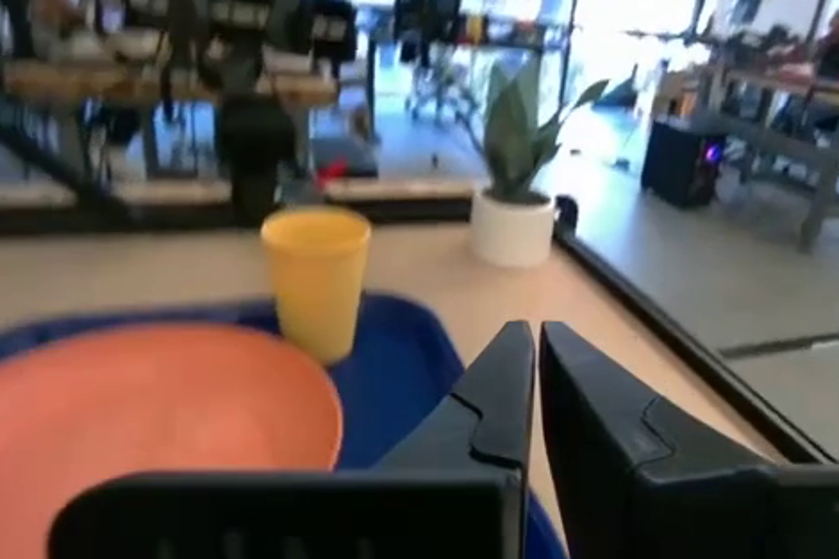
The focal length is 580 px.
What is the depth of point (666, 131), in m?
3.644
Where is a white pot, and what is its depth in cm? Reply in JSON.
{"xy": [513, 227], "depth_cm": 55.6}
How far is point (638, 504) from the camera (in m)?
0.057
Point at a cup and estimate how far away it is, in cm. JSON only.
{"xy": [329, 286], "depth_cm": 37.1}
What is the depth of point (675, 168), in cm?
361.1
